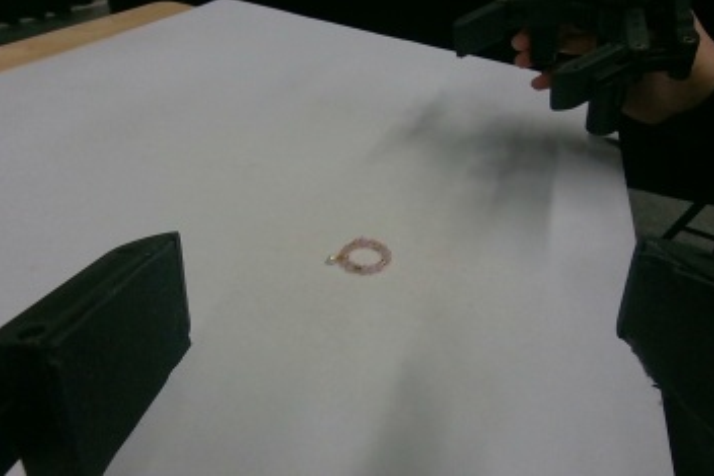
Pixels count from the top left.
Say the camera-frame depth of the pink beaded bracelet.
24.5 cm

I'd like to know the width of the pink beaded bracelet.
3.0 cm

